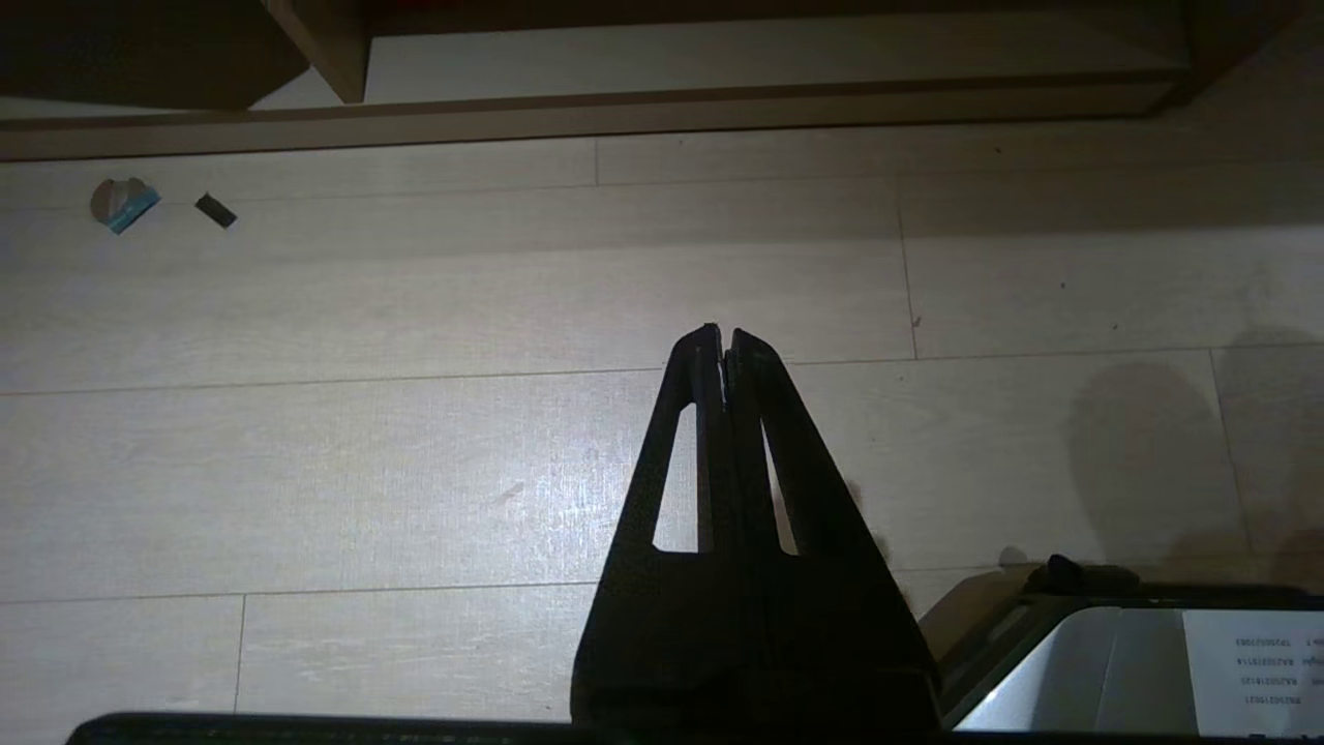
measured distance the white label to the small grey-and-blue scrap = 39.1 inches.
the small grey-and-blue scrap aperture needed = 2.4 inches.
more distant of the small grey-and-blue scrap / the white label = The small grey-and-blue scrap.
